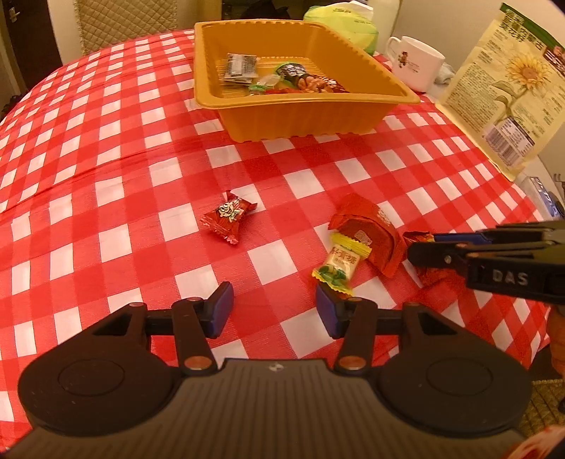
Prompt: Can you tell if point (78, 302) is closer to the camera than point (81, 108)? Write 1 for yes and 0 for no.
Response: 1

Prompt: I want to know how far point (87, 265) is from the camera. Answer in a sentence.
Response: Measured from the camera, point (87, 265) is 165mm away.

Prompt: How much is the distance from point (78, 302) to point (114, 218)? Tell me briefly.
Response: Straight-line distance, point (78, 302) to point (114, 218): 76mm.

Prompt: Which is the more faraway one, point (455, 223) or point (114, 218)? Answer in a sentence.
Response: Of the two, point (455, 223) and point (114, 218), the farther is point (455, 223).

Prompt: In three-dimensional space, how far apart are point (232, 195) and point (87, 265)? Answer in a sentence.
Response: The distance from point (232, 195) to point (87, 265) is 130mm.

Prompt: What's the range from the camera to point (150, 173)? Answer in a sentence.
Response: From the lens, point (150, 173) is about 216mm away.

